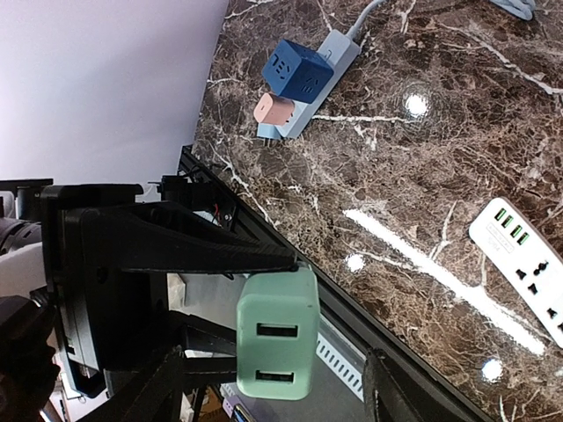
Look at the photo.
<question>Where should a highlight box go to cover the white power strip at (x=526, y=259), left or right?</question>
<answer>right</answer>
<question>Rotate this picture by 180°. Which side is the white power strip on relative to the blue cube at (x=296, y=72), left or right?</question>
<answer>left</answer>
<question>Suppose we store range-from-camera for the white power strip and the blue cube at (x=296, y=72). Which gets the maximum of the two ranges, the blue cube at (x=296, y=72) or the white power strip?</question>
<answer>the blue cube</answer>
